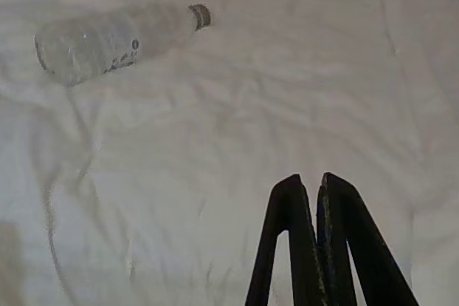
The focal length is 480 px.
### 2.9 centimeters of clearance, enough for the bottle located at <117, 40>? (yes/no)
No.

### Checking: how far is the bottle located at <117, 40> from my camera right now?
Roughly 52.0 centimeters.

